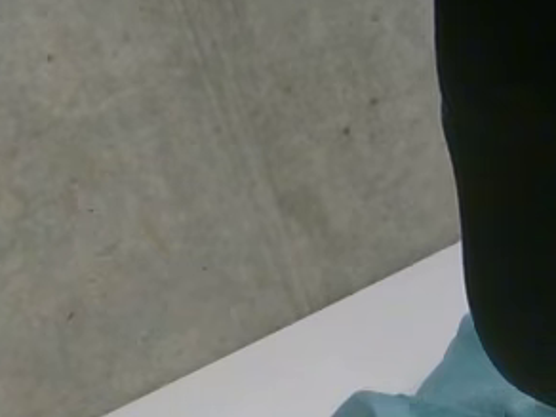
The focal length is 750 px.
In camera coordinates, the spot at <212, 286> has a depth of 27.7 in.
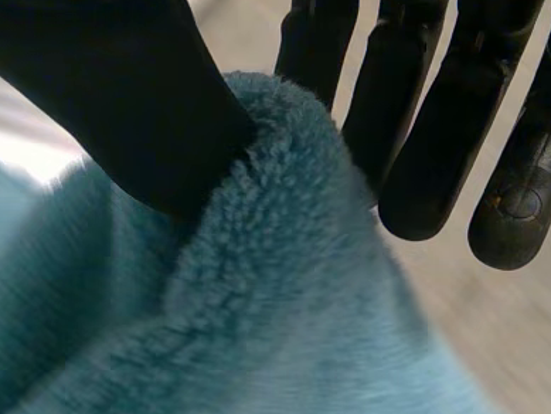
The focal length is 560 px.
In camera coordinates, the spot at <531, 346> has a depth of 22.0 in.
